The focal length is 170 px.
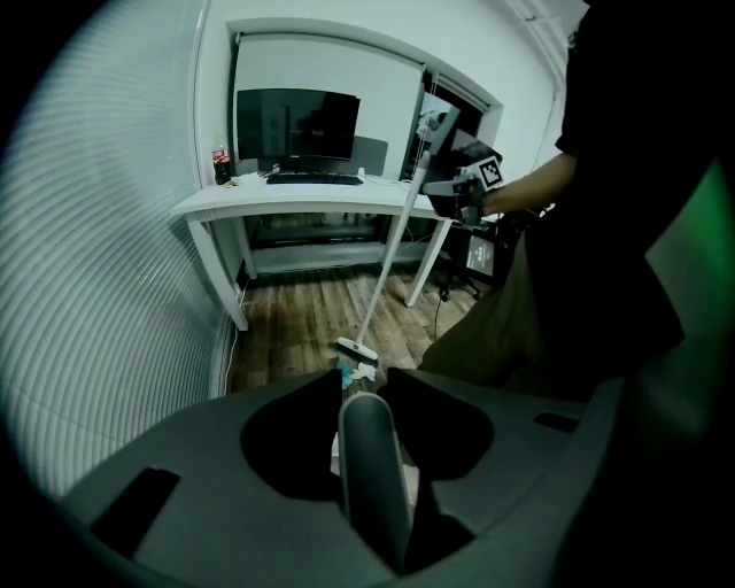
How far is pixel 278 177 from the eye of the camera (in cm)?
65.9

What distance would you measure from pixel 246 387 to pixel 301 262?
96.9 cm

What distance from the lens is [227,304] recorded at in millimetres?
736

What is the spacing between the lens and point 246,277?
1.167 m

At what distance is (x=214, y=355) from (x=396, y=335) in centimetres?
102.3

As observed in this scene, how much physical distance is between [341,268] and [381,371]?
36.27 inches

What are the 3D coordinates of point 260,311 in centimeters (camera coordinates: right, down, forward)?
(-67.8, 14.1, 101.2)

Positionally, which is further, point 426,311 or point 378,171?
point 426,311

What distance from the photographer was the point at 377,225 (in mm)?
1852

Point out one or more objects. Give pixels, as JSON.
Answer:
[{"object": "dustpan handle", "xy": [369, 481]}]

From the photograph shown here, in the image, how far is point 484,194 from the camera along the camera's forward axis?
0.304 meters

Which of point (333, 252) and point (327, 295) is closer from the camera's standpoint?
point (327, 295)

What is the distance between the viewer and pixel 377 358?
3.013ft

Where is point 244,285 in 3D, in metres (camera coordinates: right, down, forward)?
(-0.888, -0.033, 1.117)

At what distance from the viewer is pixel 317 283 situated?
129.1cm

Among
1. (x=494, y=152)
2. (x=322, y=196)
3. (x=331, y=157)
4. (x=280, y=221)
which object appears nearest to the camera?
(x=322, y=196)

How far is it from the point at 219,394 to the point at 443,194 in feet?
3.663

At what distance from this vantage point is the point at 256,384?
0.699 meters
